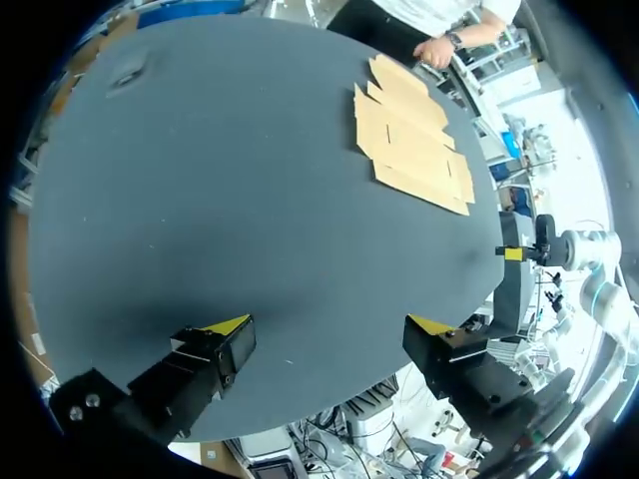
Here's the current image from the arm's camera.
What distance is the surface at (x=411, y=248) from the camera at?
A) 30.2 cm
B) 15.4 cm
A
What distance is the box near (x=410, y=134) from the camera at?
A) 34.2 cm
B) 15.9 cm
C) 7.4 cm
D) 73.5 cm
A
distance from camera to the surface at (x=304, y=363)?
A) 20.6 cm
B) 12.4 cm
A
